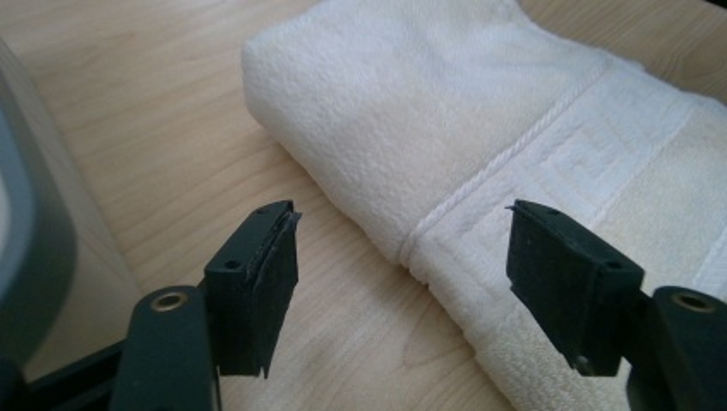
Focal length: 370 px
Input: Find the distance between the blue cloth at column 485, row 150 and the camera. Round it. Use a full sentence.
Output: I don't see any blue cloth in this image.
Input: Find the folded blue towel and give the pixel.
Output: I don't see any folded blue towel in this image.
Input: Estimate depth: the towel at column 480, row 129. Round it. Use a full sentence.
Output: Measured from the camera, the towel at column 480, row 129 is 14 cm away.
Input: How much distance separates the camera from the spot at pixel column 480, row 60? Round it. Use a full sentence.
Output: From the viewpoint of this photo, the spot at pixel column 480, row 60 is 18 cm away.
Input: From where the camera is, is the spot at pixel column 407, row 389 the more distant one compared to the spot at pixel column 246, row 64?
Output: No.
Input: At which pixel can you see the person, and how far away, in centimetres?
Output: The camera can't see the person from here.
